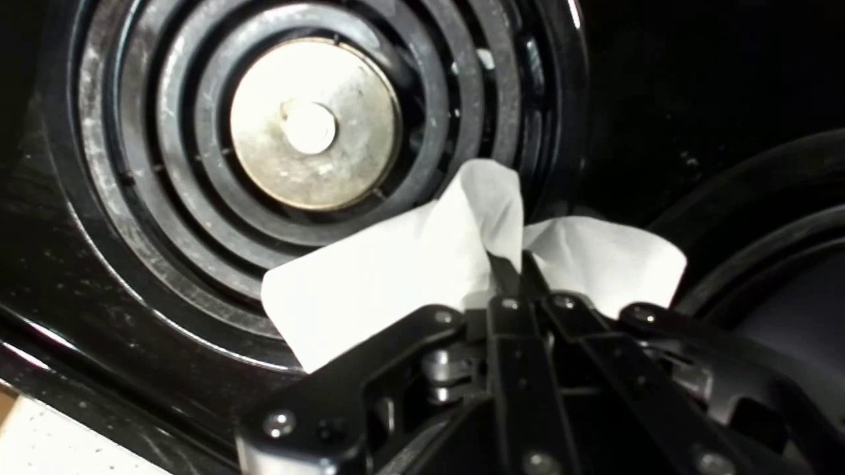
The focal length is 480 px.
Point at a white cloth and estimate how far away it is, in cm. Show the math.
Location: (396, 283)
Edge pixels: (261, 289), (621, 225)
Apparent size = √((621 − 261)² + (289 − 225)²) = 366 px
True size ≈ 12.8 cm
Distance = focal length × true size / apparent size = 480 × 12.8 / 366 = 16.8 cm
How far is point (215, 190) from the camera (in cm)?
16.4
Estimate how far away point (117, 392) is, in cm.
18.5
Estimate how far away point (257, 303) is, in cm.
17.4
